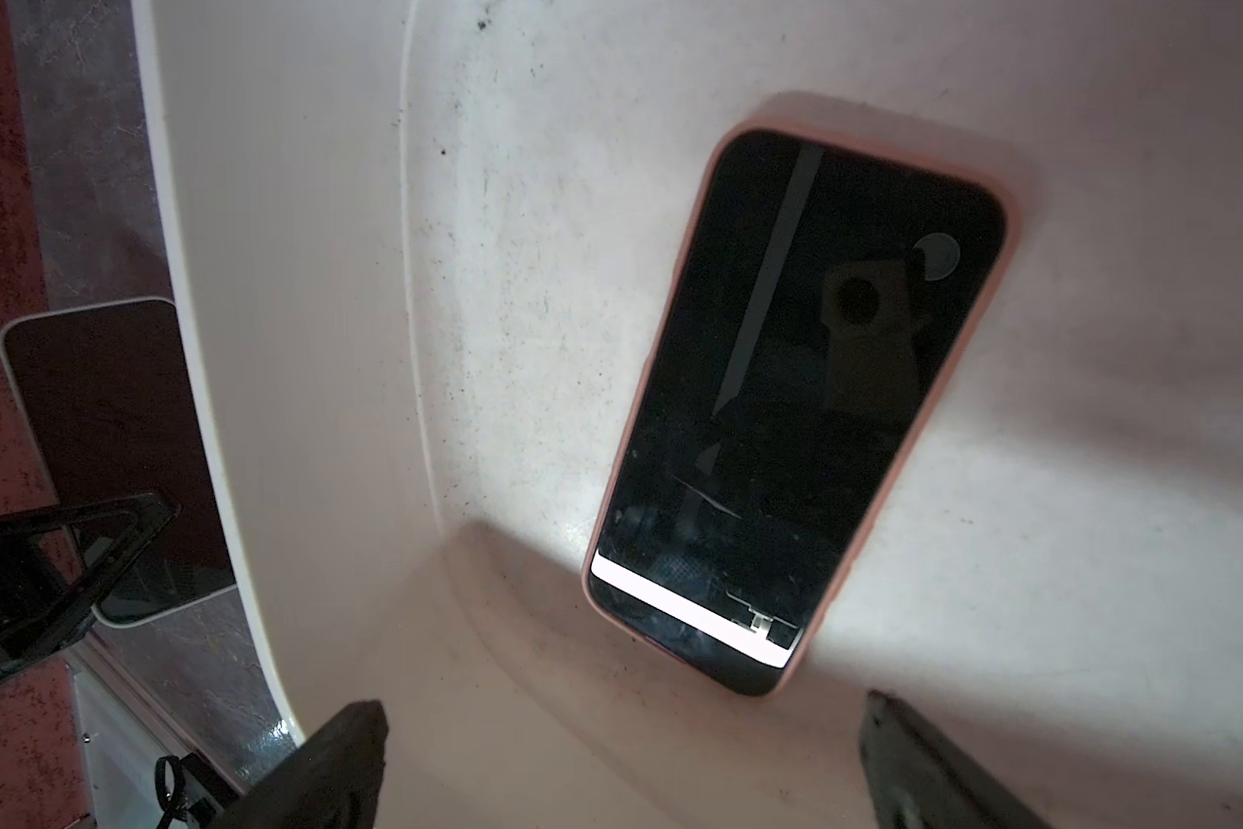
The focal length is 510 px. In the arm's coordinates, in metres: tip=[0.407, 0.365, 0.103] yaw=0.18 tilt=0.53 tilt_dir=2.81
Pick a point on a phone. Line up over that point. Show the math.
Phone: pixel (841, 251)
Going straight down, the gripper lands at: (736, 560)
Gap right in the picture ~ 0.024 m
Gap up in the picture ~ 0.088 m
Picture right, in the arm's axes = (cos(yaw), sin(yaw)) = (cos(0.18), sin(0.18)) = (0.984, 0.179)
Picture up, in the arm's axes = (-sin(yaw), cos(yaw)) = (-0.179, 0.984)
Move = gap right * picture right + gap up * picture up = 0.024 * (0.984, 0.179) + 0.088 * (-0.179, 0.984) = (0.008, 0.091) m
New position = tip + move = (0.407, 0.365) + (0.008, 0.091) = (0.415, 0.456) m
Length of the move = sqrt(0.008**2 + 0.091**2) = 0.091 m
Lined up before moving (within 0.02 m)? 0.091 >= 0.02, so no
